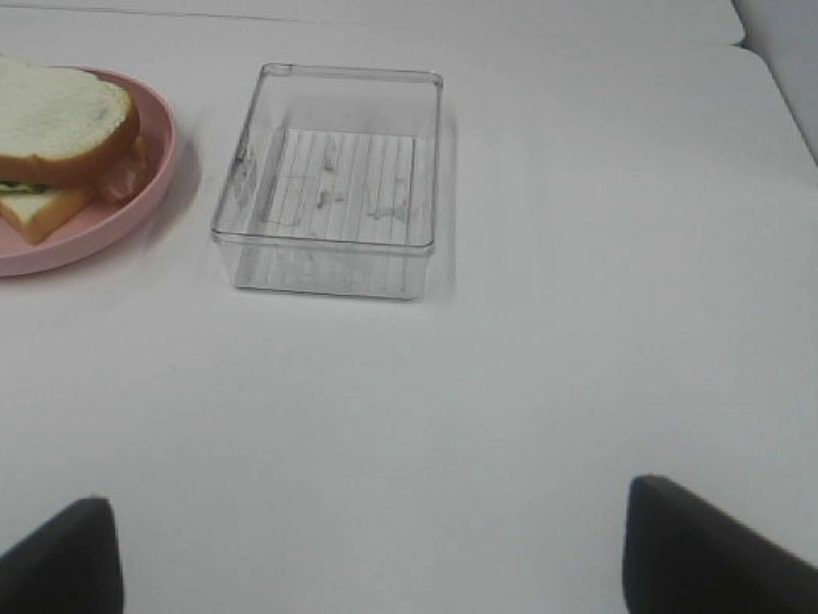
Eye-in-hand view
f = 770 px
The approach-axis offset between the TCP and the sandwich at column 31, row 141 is 15.8 in.
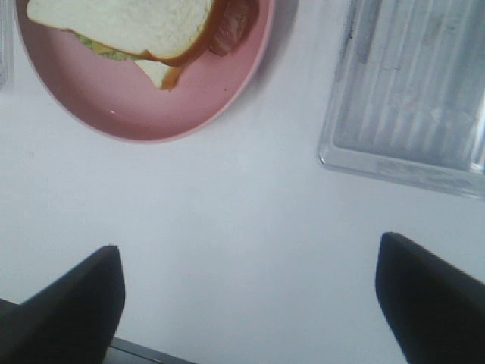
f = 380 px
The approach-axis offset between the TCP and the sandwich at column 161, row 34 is 6.2 in.
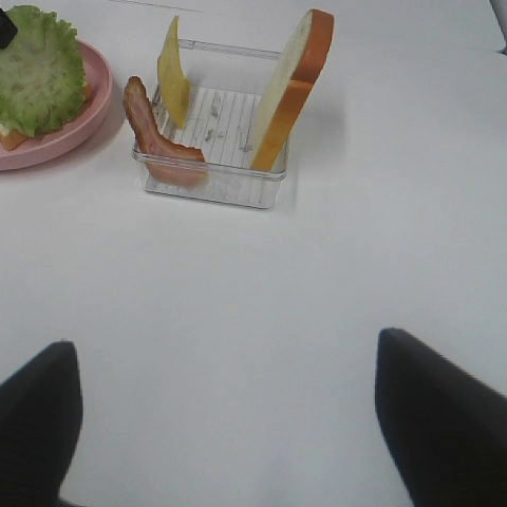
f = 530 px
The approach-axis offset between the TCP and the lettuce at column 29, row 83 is 16.0 in.
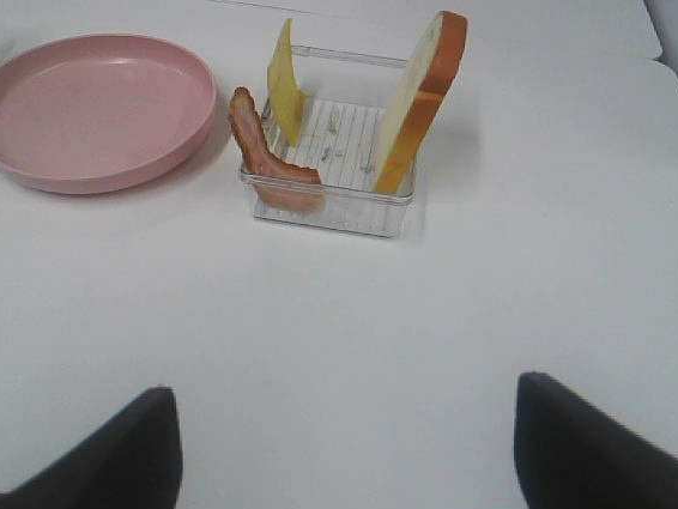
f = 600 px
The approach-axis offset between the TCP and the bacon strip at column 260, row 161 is 13.8 in.
